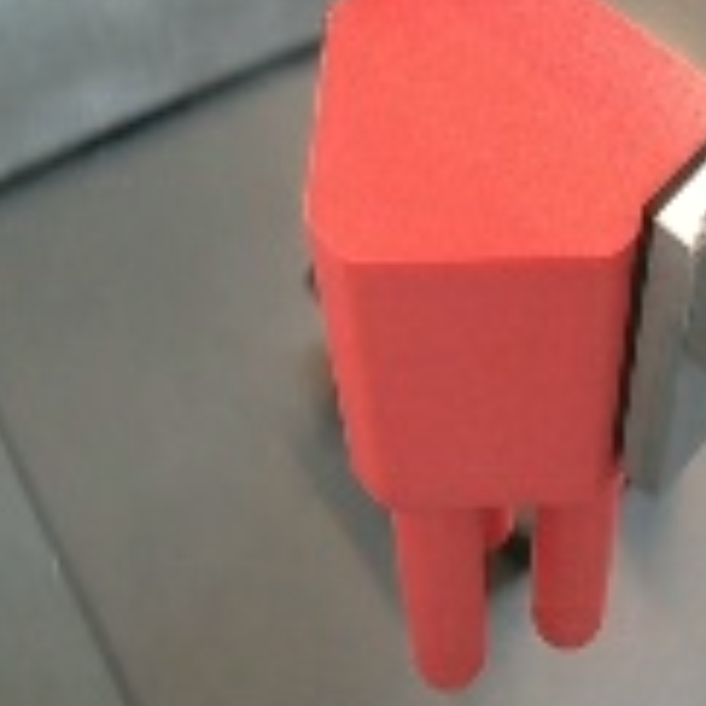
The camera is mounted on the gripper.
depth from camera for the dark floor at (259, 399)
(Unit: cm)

I'd say 38.9 cm.

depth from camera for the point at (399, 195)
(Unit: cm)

I'd say 11.5 cm.

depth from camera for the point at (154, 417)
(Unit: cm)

I'd say 38.7 cm.

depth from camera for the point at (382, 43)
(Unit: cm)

I'd say 13.1 cm.

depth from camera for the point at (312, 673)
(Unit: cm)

I'd say 31.7 cm.

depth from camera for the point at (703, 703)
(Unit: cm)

I'd say 29.8 cm.

